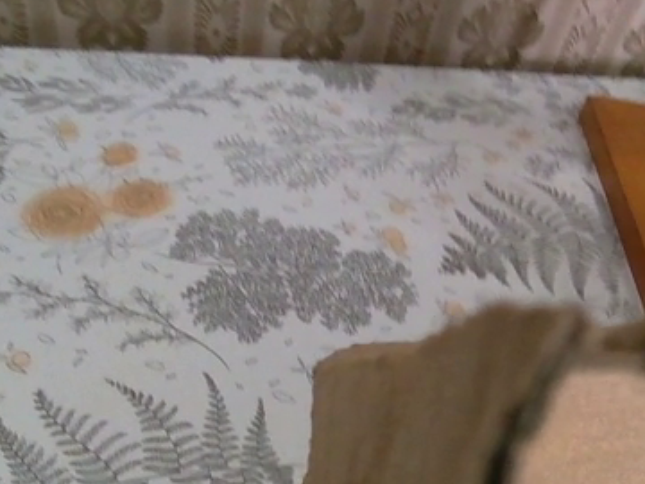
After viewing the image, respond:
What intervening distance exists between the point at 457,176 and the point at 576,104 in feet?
0.474

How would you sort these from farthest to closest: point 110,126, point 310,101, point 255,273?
point 310,101
point 110,126
point 255,273

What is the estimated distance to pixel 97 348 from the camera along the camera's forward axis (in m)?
0.316

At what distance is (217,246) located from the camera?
0.371 m

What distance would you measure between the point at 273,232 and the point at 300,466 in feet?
0.454

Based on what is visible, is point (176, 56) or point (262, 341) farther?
point (176, 56)

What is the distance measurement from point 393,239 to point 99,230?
0.160 metres

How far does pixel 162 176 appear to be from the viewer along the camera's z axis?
0.402m

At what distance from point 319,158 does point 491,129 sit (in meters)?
0.131

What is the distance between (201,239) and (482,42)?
29.3 centimetres

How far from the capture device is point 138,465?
281mm

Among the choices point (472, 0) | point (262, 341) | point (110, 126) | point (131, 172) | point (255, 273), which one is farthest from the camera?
point (472, 0)

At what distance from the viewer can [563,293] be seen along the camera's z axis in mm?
388

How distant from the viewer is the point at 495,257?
0.399 metres

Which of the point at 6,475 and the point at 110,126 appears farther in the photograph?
the point at 110,126

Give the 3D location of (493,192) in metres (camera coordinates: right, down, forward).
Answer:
(0.107, -0.030, 0.440)

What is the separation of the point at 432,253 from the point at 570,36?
262mm

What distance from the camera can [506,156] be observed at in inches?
18.40

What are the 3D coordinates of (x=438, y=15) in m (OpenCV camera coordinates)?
(0.084, -0.164, 0.520)

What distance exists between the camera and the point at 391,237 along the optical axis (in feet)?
1.305

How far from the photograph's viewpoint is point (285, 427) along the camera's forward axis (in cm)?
30.3

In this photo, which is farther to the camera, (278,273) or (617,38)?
(617,38)

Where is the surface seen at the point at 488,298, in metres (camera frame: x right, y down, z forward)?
(0.089, 0.031, 0.376)
